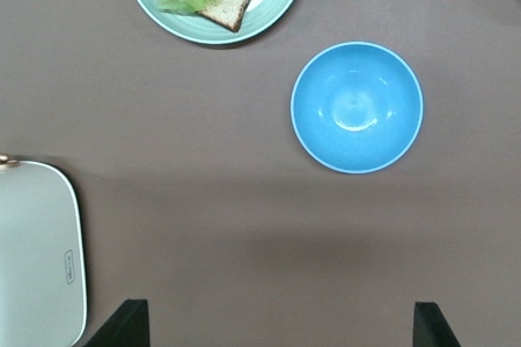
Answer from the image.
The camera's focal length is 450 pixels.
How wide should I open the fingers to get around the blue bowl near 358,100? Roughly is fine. 14 cm
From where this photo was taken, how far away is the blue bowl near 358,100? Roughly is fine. 50 cm
